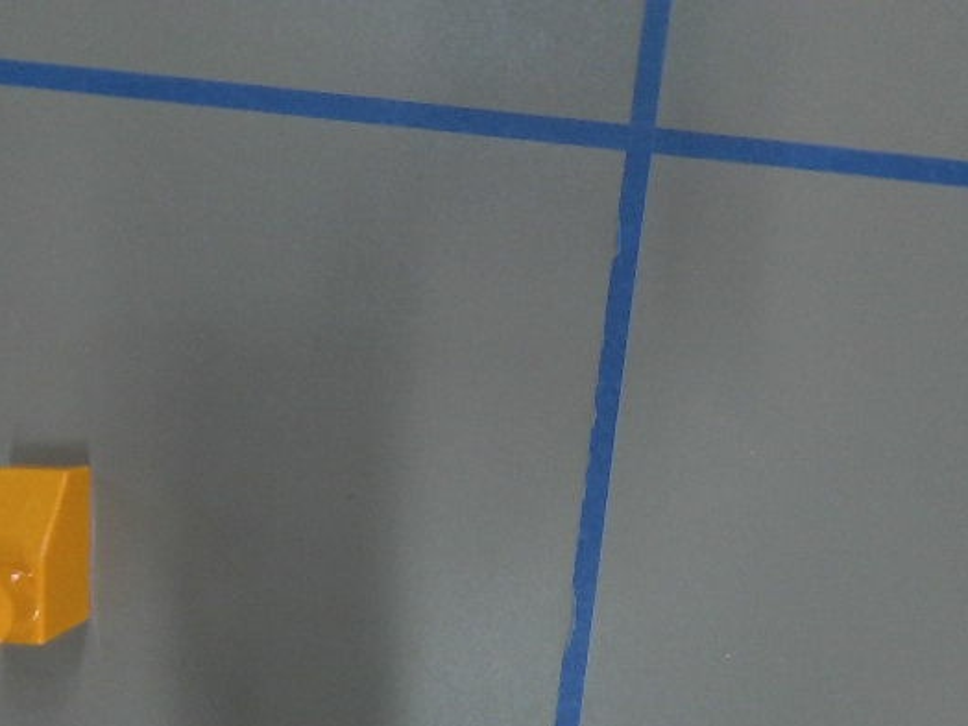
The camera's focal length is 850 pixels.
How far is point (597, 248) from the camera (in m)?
0.34
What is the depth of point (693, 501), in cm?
34.5
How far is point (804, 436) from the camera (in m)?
0.34
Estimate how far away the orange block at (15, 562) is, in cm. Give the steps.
Actual span: about 6.6 cm
Opposite edges: (15, 468), (15, 641)
Span in the image = 641 - 468 = 173 px
Depth = focal length * actual span / span in the image = 850 * 6.6 / 173 = 32.4 cm
